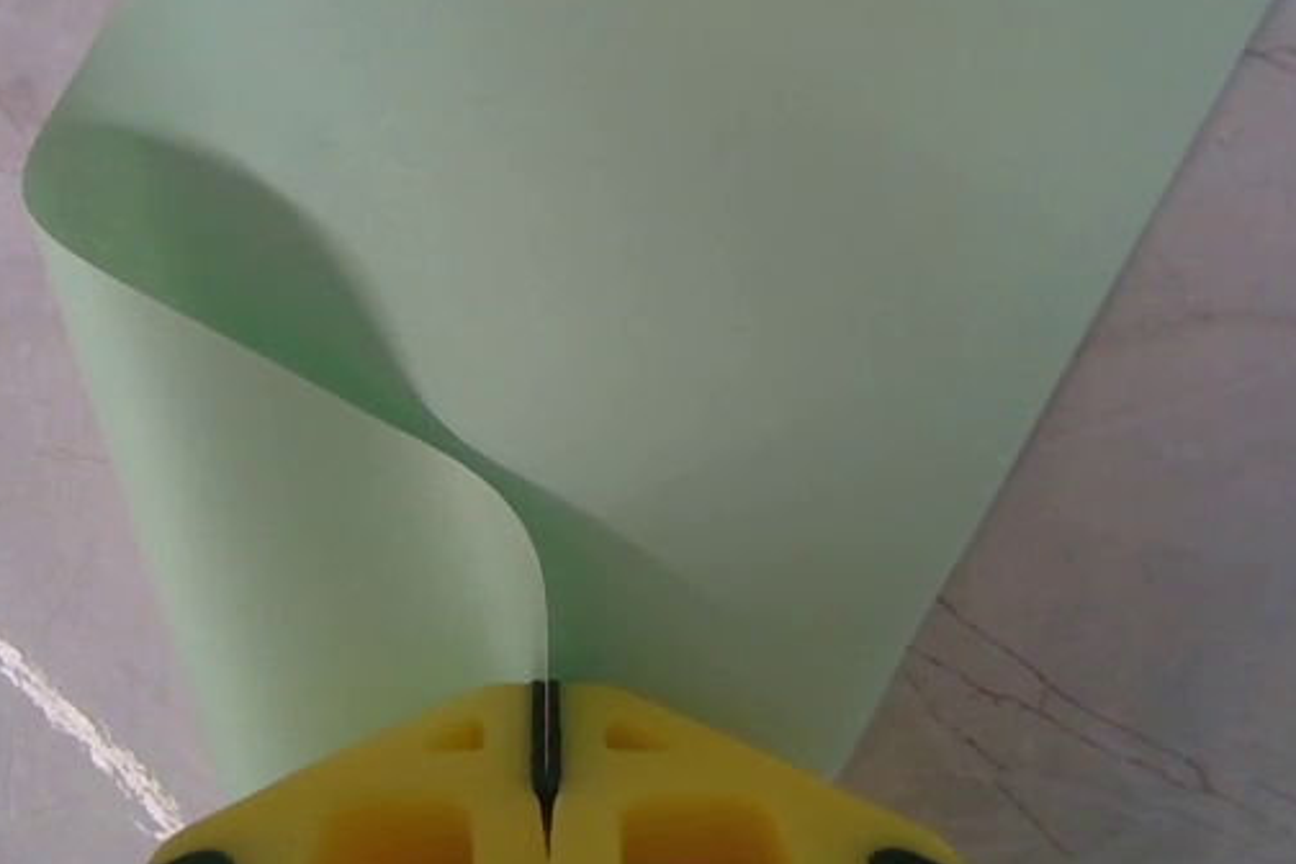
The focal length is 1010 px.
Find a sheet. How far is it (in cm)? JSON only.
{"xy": [754, 127], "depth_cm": 8.5}
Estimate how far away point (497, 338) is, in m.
0.094
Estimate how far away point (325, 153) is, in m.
0.098
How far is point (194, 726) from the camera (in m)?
0.110
